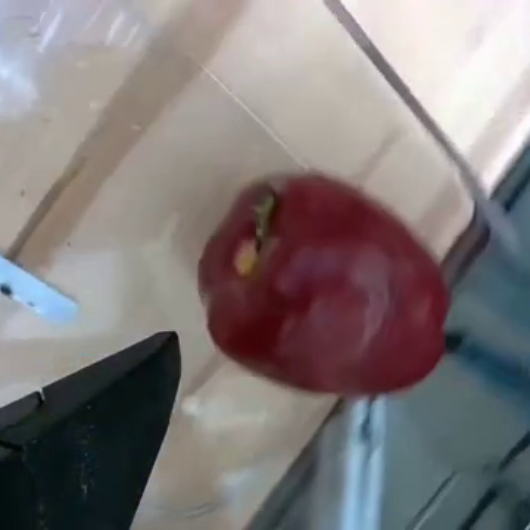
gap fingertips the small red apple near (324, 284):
1.9 centimeters
